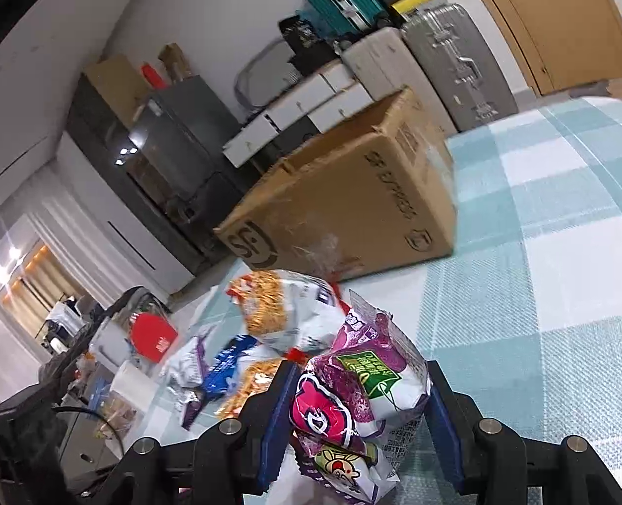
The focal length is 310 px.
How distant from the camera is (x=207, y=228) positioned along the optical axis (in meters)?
2.915

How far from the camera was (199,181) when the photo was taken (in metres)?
2.513

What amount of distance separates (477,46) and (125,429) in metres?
2.345

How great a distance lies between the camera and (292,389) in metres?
0.098

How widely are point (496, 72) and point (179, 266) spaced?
3.637 meters

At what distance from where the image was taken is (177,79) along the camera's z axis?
7.708 ft

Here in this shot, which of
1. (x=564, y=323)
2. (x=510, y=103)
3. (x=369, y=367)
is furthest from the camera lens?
(x=510, y=103)

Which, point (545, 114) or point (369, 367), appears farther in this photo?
point (545, 114)

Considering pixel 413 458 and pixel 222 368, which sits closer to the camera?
pixel 413 458

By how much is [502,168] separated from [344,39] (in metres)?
1.759

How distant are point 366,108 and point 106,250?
4176 millimetres

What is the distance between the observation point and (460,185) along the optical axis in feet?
1.008

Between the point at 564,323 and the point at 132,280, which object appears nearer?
the point at 564,323

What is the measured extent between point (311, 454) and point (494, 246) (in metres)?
0.206

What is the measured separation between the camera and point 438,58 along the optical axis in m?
1.356

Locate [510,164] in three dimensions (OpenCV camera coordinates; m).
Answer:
(0.213, -0.106, 0.274)

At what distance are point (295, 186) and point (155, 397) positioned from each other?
0.475 metres

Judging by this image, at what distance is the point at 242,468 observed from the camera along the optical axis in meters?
0.062

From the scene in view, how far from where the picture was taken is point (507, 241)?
20.5 cm

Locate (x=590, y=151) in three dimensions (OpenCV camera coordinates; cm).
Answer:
(27.1, -11.7, 19.6)

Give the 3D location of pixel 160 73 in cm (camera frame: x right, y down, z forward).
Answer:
(-152.6, -178.8, 234.5)

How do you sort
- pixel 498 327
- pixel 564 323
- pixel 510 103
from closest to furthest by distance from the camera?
pixel 564 323, pixel 498 327, pixel 510 103

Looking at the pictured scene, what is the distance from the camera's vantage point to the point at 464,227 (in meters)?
0.255
